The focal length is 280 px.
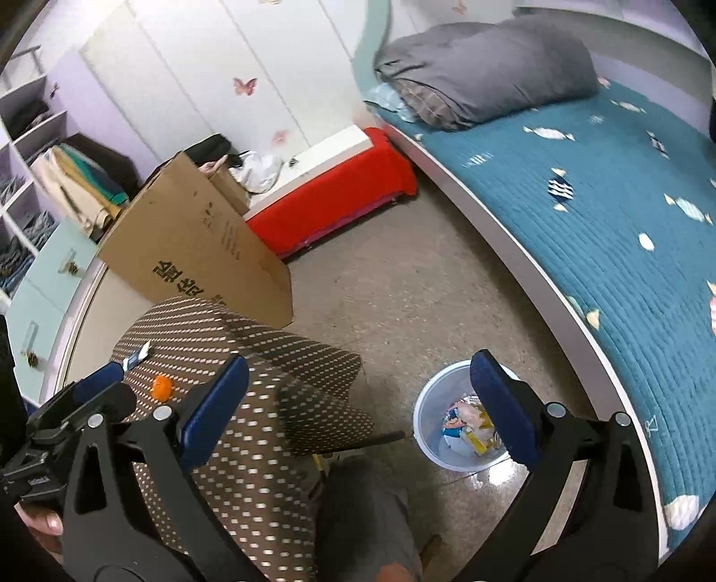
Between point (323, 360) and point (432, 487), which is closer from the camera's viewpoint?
point (323, 360)

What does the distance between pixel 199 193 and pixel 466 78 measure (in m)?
1.023

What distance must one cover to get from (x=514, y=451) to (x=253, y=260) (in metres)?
1.146

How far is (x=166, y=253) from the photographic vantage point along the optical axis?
80.6 centimetres

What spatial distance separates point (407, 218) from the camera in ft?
4.211

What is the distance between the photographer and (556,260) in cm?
41.8

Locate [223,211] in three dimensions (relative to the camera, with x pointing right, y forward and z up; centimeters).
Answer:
(-55.2, 100.5, 26.2)

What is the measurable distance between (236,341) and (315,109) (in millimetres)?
1355

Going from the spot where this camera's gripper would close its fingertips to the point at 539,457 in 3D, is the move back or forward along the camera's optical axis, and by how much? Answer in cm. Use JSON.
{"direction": "back", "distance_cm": 7.9}

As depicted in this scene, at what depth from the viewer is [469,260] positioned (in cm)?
100.7

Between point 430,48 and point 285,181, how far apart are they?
0.882 metres

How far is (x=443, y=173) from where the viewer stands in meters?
0.783

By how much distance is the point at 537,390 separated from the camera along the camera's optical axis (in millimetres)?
636

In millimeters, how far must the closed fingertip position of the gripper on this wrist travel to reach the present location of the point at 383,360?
837

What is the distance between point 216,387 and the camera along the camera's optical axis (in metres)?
0.079

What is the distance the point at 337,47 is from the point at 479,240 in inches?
44.84

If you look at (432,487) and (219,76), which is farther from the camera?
(219,76)

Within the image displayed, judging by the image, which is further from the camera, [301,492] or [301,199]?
[301,199]

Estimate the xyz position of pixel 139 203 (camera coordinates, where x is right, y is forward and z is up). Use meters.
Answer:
(-0.694, 0.642, 0.232)

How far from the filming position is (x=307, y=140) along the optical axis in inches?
52.77

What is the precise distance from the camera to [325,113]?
1.253 m

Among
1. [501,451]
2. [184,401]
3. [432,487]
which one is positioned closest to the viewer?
[184,401]

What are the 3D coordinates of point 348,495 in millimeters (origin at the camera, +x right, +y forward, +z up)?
(-15, 283, -294)

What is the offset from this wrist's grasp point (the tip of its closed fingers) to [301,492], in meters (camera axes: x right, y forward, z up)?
(-0.046, 0.031, -0.129)

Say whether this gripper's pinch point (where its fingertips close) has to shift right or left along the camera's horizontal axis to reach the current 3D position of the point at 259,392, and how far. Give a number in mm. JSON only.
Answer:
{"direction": "left", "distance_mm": 79}

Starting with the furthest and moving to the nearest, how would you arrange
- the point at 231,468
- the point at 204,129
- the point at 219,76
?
the point at 204,129 > the point at 219,76 > the point at 231,468

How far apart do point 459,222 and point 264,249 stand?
35.27 inches
